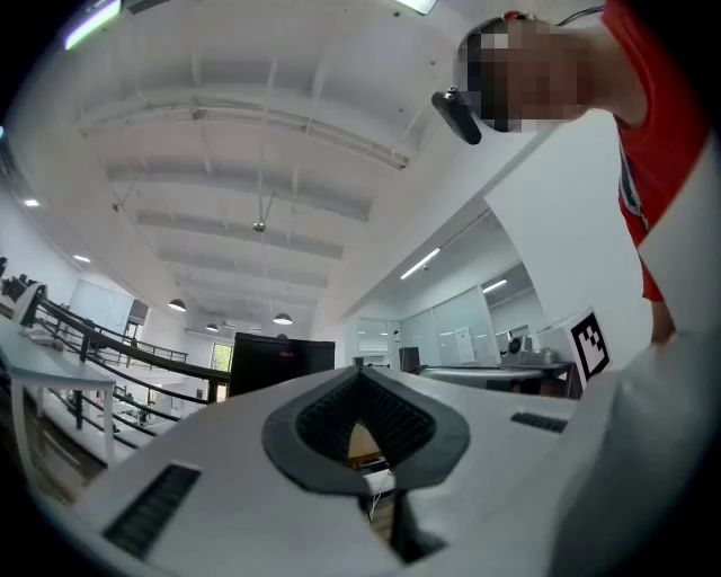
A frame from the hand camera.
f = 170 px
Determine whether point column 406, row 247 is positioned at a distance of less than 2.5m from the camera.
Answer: yep
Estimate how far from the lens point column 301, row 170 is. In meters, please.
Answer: approx. 2.30m
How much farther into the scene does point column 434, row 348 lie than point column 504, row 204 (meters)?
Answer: approx. 2.83m
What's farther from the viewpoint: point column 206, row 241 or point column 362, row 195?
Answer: point column 206, row 241
